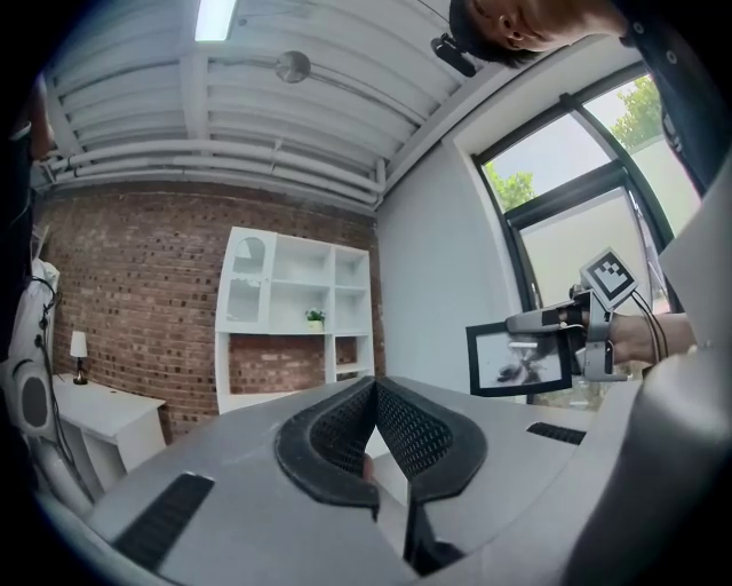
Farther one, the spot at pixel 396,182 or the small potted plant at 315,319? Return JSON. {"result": "spot at pixel 396,182"}
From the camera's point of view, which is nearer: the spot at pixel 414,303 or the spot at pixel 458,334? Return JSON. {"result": "spot at pixel 458,334"}
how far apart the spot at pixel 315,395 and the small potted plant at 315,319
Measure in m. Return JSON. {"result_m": 1.23}
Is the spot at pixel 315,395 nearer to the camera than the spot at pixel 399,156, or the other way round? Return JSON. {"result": "spot at pixel 315,395"}
